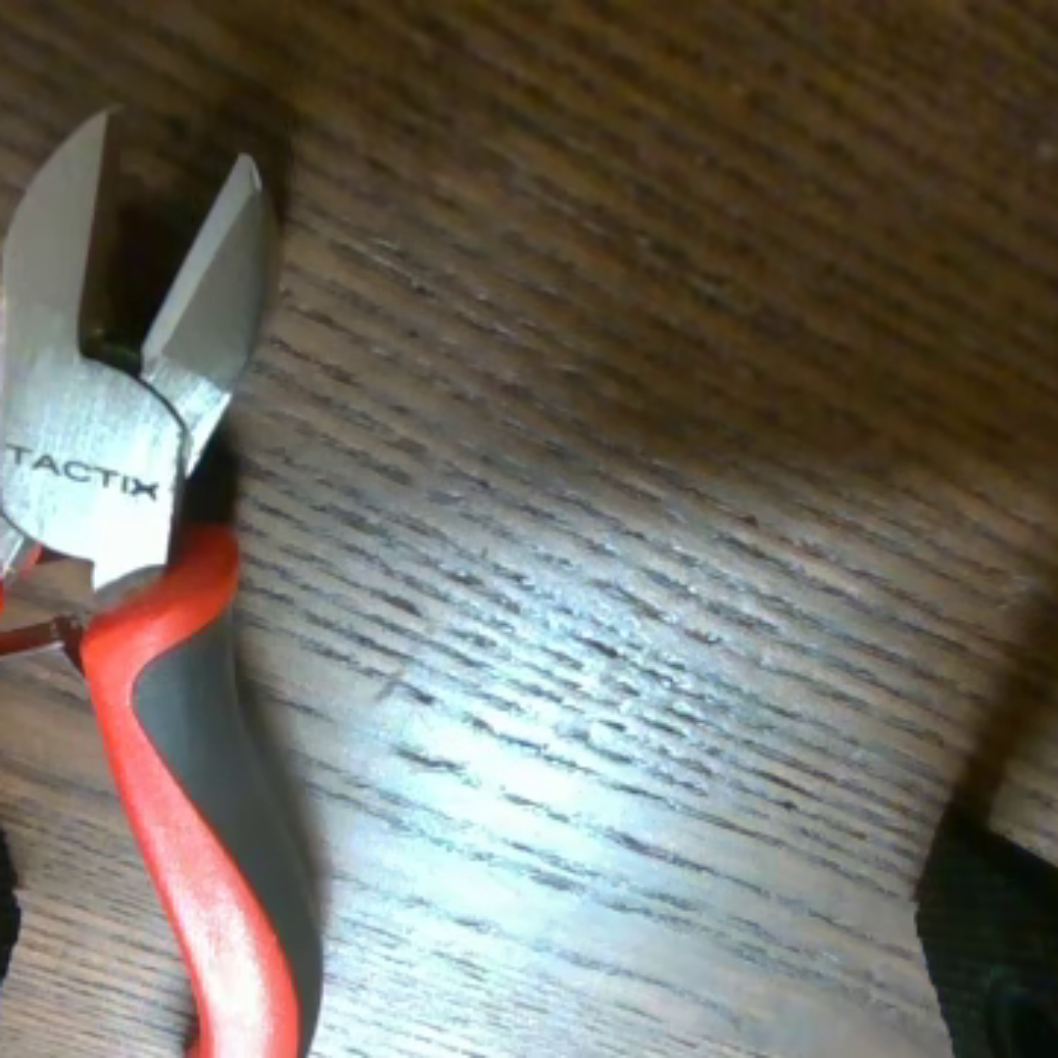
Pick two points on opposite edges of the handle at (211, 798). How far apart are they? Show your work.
Physical size ~ 1.2 cm
Endpoints: (130, 816), (268, 787)
Size in the image = sqrt((268 - 130)**2 + (816 - 787)**2) = 141 px
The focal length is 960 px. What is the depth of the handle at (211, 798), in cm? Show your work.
Distance = focal length * physical size / size in the image = 960 * 1.2 / 141 = 8.2 cm
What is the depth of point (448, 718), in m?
0.088
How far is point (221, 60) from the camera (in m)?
0.062
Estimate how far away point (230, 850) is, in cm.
8.1
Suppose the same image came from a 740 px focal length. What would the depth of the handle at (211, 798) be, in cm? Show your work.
Distance = focal length * physical size / size in the image = 740 * 1.2 / 141 = 6.3 cm
